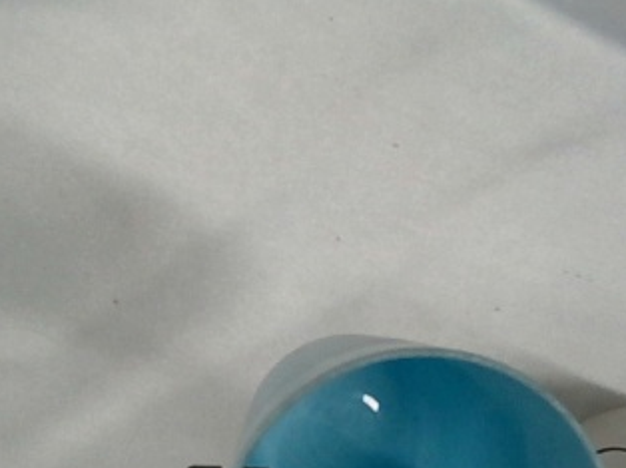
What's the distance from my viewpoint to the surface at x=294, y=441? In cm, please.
23.1 centimeters from the camera.

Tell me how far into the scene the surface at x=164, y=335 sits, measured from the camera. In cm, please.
Around 34.4 centimeters.

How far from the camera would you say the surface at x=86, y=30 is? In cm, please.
About 32.6 centimeters.

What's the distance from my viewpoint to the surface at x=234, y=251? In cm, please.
Roughly 34.1 centimeters from the viewpoint.

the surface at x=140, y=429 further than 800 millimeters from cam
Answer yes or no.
No.

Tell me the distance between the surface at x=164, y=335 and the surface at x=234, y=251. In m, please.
It's about 0.049 meters.

